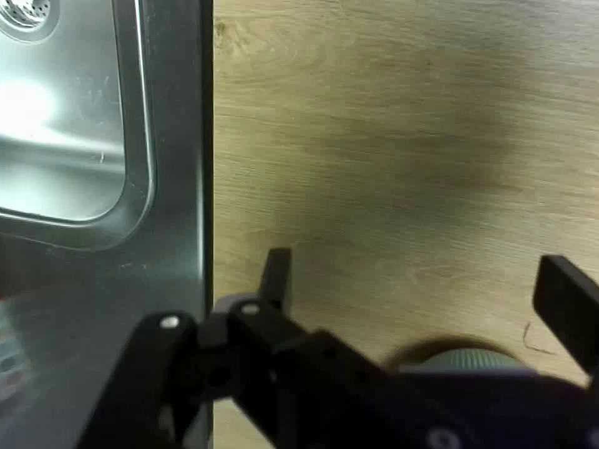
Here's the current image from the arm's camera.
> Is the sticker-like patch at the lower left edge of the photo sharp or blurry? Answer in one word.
Blurry
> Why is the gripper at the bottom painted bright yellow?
It isn't yellow; it's black.
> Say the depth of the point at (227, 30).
Depth: 33.7 cm.
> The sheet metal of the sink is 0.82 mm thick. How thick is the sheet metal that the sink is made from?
The sink's sheet metal is 0.82 mm thick.
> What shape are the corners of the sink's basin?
The basin's corners are rounded.
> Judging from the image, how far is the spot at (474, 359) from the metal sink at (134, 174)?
They're about 32.5 cm apart.
